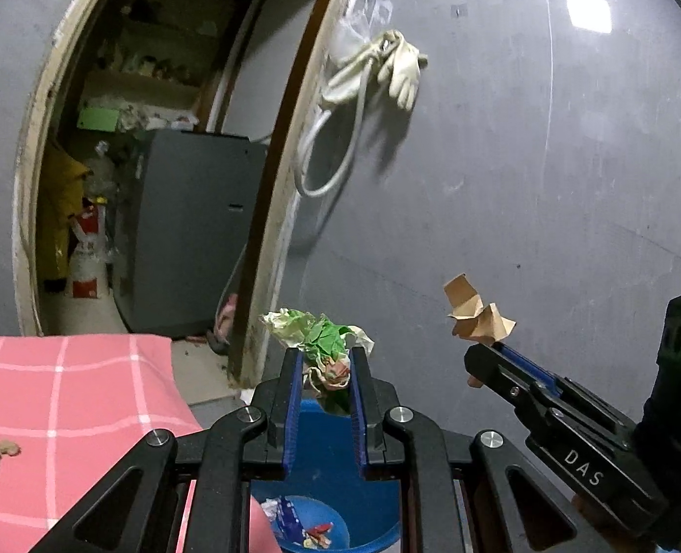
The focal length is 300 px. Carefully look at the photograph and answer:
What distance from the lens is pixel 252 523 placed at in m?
0.175

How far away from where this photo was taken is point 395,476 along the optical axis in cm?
6.3

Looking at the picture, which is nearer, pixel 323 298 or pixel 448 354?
pixel 448 354

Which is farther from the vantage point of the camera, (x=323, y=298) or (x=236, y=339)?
(x=236, y=339)

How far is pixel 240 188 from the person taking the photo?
3.701 feet

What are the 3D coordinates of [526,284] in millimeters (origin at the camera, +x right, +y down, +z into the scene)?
(383, 15, 533)

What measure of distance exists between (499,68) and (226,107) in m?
1.572

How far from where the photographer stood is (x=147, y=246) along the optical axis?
90.6 centimetres

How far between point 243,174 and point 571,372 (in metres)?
1.239

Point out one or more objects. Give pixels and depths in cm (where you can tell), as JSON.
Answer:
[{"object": "grey wall", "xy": [540, 170], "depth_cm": 49.8}, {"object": "blue bin", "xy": [349, 545]}, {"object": "brown paper", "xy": [477, 314], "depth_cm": 16.8}, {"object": "pink checked cloth", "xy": [64, 390]}]

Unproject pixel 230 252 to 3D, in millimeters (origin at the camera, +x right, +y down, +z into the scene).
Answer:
(-456, -102, 1190)

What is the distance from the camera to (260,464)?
60 mm

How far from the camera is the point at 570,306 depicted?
1.528 ft

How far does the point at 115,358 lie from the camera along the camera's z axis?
27.8cm

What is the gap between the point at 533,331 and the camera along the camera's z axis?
519 mm

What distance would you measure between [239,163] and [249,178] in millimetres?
84

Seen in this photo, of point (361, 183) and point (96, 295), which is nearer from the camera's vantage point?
point (361, 183)

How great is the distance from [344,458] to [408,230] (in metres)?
0.532
